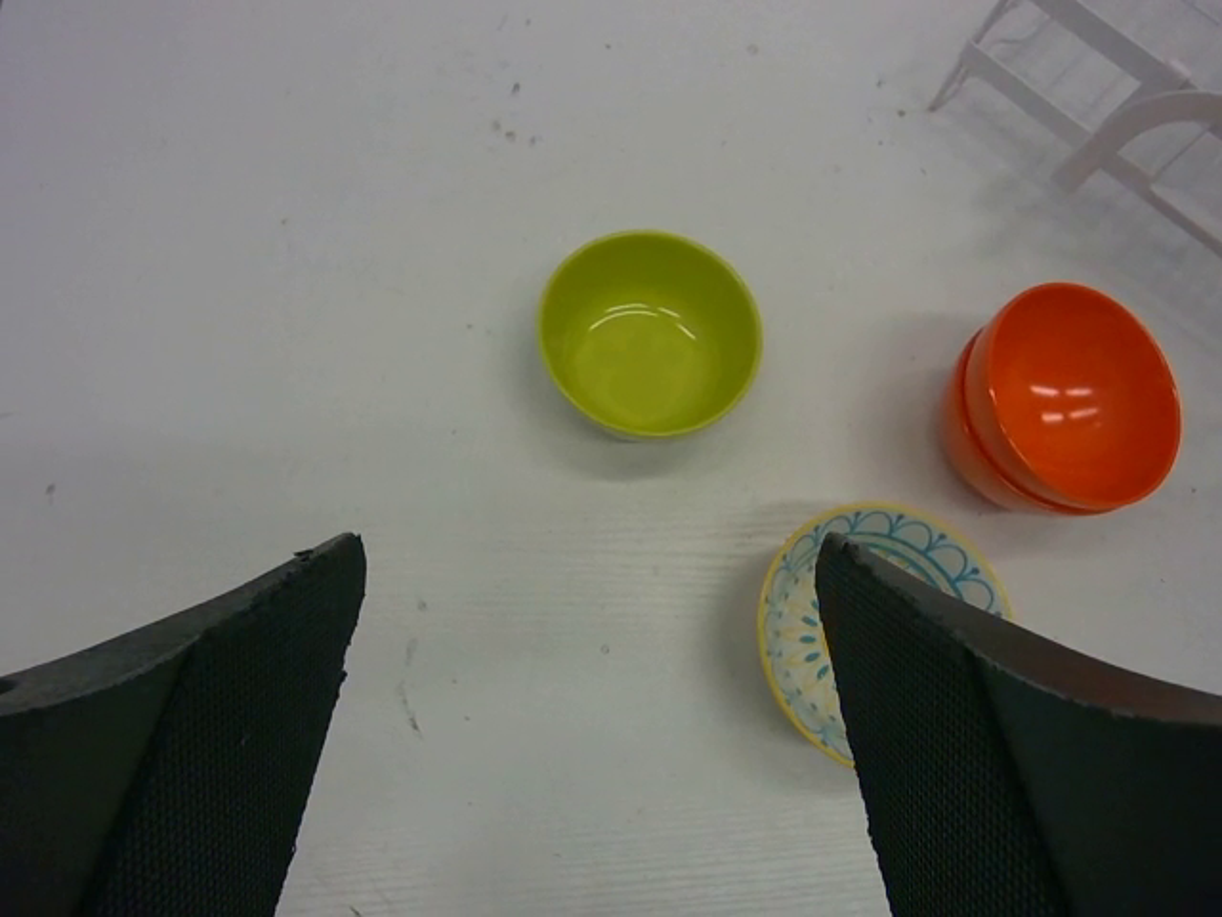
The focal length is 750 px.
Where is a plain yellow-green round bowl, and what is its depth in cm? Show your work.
Position in the image: (652, 335)
Edges: (539, 334), (760, 334)
Apparent size = 760 - 539 = 221 px
Actual size ≈ 11.2 cm
Depth = focal length × actual size / apparent size = 750 × 11.2 / 221 = 38.0 cm
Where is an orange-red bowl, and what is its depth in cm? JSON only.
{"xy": [1072, 396], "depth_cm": 39.3}
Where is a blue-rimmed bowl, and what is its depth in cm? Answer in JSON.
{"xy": [923, 545], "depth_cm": 35.8}
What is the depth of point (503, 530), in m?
0.380
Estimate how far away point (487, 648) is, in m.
0.362
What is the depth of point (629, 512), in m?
0.390
